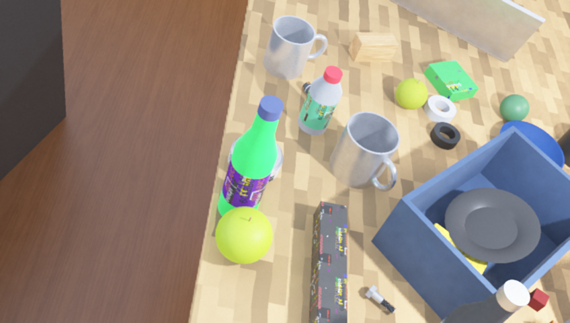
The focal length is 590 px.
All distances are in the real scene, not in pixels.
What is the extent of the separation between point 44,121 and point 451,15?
1345 millimetres

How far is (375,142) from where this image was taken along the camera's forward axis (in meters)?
1.011

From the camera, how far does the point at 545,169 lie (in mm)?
976

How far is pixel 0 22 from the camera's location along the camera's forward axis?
1486 mm

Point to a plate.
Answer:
[493,225]

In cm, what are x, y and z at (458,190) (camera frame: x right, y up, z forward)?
(30.6, -5.2, 103.8)

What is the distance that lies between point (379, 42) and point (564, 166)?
0.438m

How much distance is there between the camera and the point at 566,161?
115.5 centimetres

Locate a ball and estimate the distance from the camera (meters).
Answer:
[514, 108], 1.157 meters

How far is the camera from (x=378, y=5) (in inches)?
52.73

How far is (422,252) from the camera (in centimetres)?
84.5

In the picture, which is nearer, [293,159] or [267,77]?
[293,159]

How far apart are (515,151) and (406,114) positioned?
0.216 m

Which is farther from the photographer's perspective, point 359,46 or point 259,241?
point 359,46

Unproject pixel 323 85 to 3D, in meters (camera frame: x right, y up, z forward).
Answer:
(0.063, 0.124, 0.963)

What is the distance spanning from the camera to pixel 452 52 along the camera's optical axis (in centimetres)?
129.9

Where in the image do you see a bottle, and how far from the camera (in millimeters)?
(321,101), 974 millimeters

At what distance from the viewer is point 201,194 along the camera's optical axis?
6.619 feet

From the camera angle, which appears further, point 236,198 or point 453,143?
point 453,143

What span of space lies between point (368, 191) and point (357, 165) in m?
0.067
